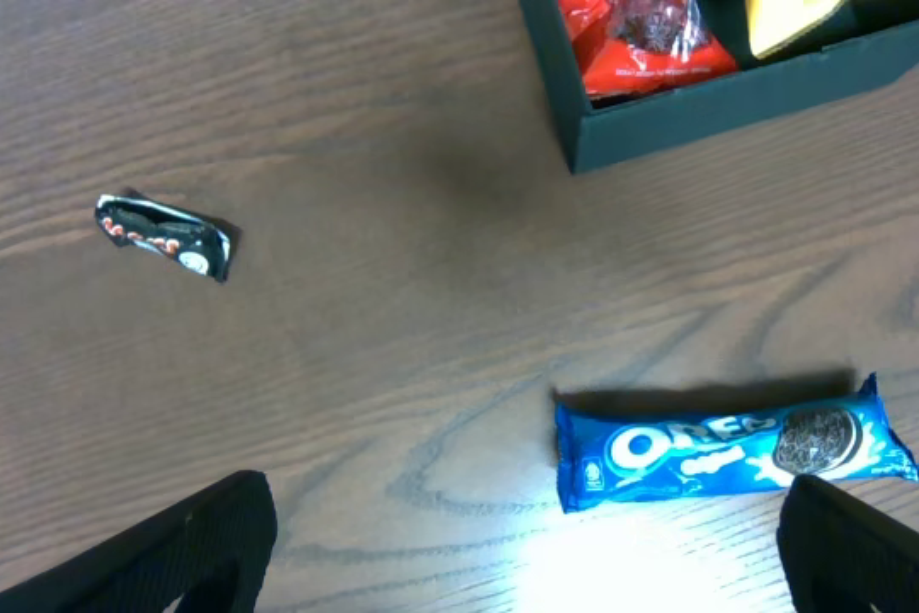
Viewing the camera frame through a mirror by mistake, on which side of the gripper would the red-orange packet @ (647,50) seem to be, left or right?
left
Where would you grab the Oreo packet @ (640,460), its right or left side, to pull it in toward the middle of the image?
left
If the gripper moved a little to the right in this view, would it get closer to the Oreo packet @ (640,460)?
yes
